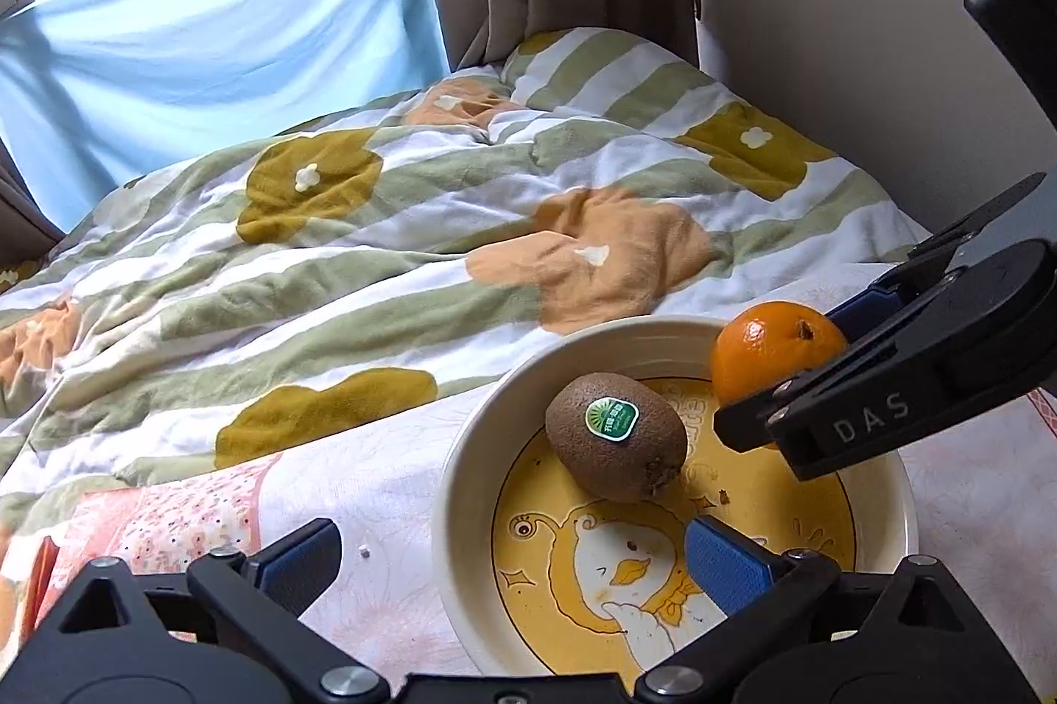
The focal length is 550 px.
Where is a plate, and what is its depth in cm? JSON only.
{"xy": [559, 580], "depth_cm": 21.9}
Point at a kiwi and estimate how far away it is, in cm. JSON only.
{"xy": [621, 460], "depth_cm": 21.1}
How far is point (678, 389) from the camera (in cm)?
26.4
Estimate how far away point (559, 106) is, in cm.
90.1
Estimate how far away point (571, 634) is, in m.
0.204
